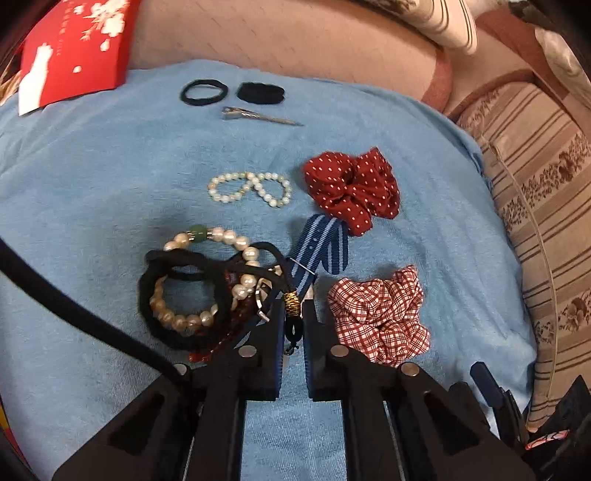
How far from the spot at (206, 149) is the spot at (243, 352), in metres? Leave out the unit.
0.159
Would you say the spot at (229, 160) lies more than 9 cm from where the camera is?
yes
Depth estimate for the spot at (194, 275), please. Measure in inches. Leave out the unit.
5.2
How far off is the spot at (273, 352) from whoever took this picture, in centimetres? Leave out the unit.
8.1
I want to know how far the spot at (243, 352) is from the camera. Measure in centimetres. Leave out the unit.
7.7
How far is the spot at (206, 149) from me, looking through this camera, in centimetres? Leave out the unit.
16.6
